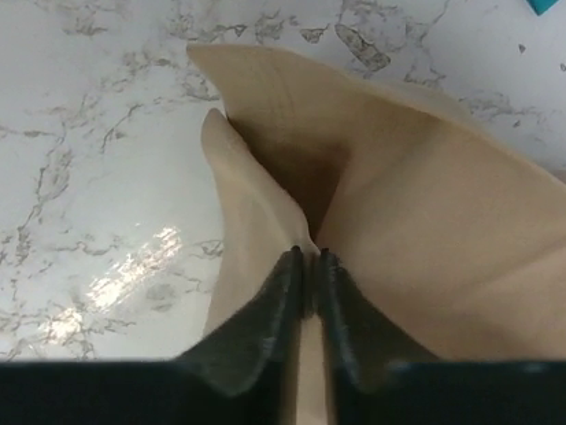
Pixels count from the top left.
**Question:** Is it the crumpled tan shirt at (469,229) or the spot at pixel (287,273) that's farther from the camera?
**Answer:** crumpled tan shirt at (469,229)

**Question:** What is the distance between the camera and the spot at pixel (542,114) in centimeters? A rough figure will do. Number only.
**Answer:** 23

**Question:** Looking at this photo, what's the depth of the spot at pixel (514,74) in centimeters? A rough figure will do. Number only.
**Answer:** 22

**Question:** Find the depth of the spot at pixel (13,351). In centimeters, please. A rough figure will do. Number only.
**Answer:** 24

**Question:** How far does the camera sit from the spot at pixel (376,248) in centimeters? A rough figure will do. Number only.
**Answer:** 17

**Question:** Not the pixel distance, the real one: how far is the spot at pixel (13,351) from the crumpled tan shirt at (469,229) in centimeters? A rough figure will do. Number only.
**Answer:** 19

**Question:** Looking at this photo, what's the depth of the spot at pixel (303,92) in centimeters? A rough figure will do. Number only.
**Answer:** 16

